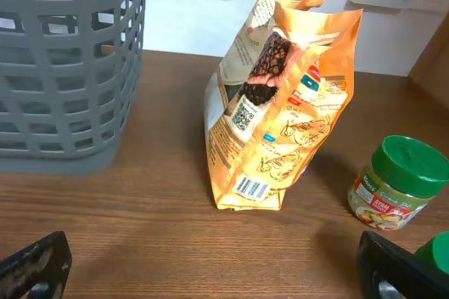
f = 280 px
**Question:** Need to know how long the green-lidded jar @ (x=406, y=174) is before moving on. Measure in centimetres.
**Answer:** 10.3 cm

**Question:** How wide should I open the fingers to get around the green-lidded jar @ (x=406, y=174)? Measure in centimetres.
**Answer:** 6.6 cm

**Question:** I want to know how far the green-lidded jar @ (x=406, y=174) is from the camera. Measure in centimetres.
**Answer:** 24.9 cm

